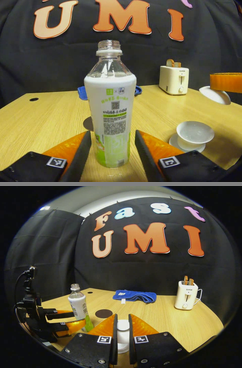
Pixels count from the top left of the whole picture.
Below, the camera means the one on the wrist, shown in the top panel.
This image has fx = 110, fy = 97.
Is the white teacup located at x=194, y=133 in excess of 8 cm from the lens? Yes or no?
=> yes
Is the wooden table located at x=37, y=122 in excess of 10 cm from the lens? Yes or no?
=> yes
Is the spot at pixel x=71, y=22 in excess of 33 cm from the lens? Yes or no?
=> yes
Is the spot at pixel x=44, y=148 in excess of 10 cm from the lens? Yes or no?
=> yes
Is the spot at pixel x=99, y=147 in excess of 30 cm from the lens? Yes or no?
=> no
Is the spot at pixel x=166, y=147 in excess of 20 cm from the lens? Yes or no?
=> no
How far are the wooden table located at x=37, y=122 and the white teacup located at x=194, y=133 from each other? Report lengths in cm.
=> 40.8 cm
